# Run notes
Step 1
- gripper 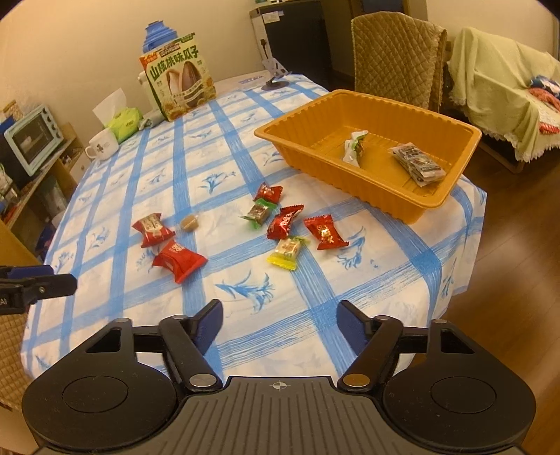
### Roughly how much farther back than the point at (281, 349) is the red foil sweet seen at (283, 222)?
7.2 centimetres.

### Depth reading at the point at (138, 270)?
31.8 centimetres.

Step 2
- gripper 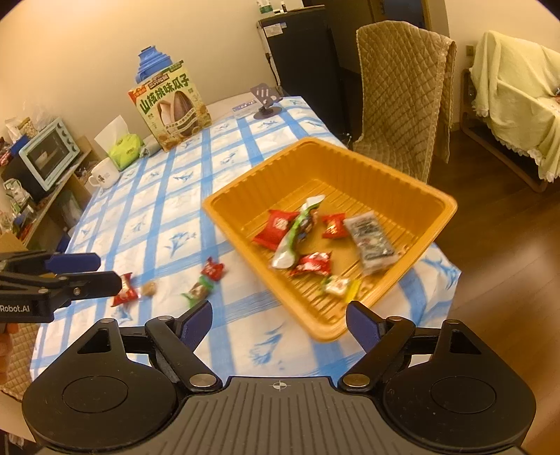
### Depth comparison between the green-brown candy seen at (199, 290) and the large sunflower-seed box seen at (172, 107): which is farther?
The large sunflower-seed box.

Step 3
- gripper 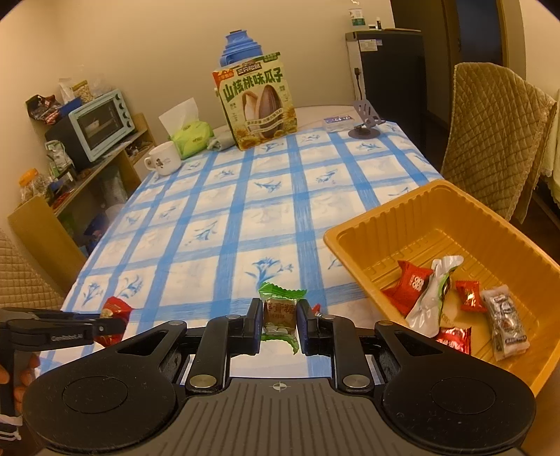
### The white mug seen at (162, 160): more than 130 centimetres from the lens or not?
Nope.

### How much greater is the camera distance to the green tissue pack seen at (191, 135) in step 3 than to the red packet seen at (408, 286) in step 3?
50.6 centimetres.

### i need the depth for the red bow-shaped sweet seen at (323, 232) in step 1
26.9 centimetres.

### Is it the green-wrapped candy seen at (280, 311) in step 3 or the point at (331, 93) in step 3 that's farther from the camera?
The point at (331, 93) in step 3.

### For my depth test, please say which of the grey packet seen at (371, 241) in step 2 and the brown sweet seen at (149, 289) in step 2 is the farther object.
The brown sweet.

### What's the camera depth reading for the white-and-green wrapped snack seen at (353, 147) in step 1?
34.1 centimetres.

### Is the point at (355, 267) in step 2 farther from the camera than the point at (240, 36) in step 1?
Nope.

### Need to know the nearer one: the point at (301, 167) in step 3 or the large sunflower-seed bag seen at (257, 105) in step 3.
The point at (301, 167) in step 3.

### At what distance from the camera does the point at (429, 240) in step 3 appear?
32.4 centimetres.

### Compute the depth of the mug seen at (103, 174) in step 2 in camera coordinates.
70.2 centimetres.

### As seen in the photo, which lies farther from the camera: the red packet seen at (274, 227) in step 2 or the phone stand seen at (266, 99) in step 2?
The phone stand.

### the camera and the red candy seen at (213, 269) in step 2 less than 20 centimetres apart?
Nope.

